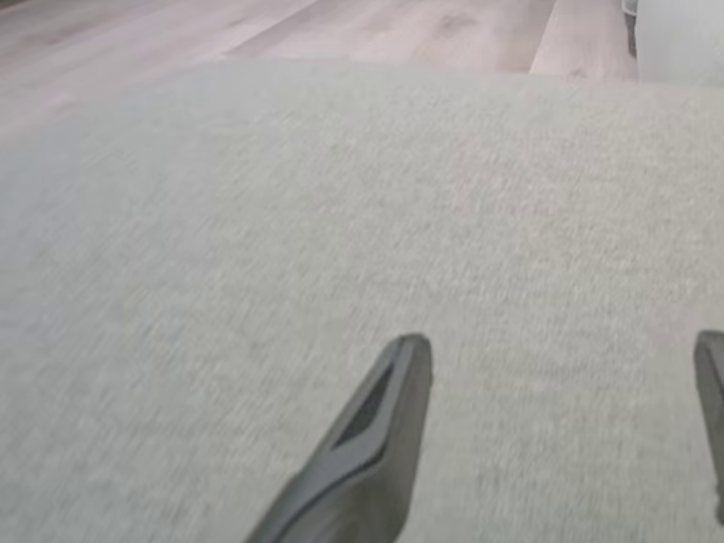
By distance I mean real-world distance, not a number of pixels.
The distance from the spot at (565, 415) to the spot at (335, 117) is 238 millimetres.
Of the spot at (136, 319) and the spot at (71, 10), the one sitting further away is the spot at (71, 10).
From the camera, the spot at (335, 117) is more distant than the spot at (565, 415) by 193 millimetres.
Checking the spot at (132, 290) against the spot at (287, 149), the farther from the camera turns out to be the spot at (287, 149).
The picture puts the spot at (66, 302) at a depth of 257 millimetres.
The distance from the spot at (136, 319) to the spot at (132, 290) is 17 millimetres.
